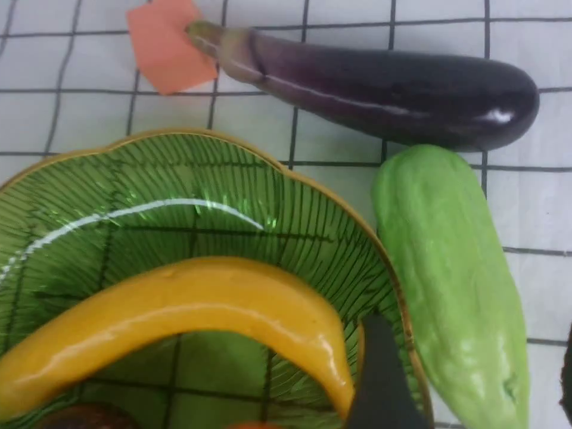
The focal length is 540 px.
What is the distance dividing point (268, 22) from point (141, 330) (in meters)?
0.20

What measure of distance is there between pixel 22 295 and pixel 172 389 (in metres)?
0.10

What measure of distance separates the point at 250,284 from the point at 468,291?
91 mm

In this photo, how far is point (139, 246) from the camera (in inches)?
11.78

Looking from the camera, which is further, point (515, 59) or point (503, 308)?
point (515, 59)

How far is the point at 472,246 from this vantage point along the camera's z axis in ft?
0.75

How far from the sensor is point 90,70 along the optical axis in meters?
0.34

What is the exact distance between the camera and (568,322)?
254mm

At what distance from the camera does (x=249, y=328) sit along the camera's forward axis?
9.29 inches

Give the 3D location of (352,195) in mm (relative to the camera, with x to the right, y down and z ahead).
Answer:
(35, -10, 288)

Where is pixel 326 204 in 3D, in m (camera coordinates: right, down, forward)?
(0.019, -0.005, 0.254)

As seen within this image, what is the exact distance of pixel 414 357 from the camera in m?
0.23

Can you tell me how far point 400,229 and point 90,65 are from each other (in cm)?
23.0

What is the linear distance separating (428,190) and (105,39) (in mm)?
235

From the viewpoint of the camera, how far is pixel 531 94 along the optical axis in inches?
9.60

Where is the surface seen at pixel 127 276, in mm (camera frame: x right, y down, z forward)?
(-87, 34, 296)

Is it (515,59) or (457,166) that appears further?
(515,59)

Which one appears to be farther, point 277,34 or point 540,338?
point 277,34

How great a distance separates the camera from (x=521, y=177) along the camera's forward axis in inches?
10.85

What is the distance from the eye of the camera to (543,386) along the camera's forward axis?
0.813 ft

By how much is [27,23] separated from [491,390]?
0.36 m
